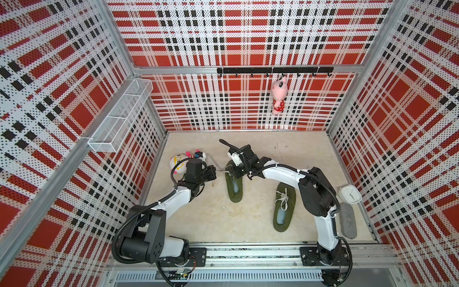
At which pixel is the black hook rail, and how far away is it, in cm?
(314, 71), 90.8 cm
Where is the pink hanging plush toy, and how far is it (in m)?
(279, 86), 0.919 m
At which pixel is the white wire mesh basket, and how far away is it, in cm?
(107, 138), 69.3 cm
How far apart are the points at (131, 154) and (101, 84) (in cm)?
35.9
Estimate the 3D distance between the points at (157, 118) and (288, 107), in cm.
86.1
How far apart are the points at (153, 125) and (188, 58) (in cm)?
51.8
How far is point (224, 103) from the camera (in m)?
1.12
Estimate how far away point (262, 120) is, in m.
1.25
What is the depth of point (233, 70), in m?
0.91
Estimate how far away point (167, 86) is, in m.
1.00
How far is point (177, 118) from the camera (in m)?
1.20
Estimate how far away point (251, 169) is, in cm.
71.3
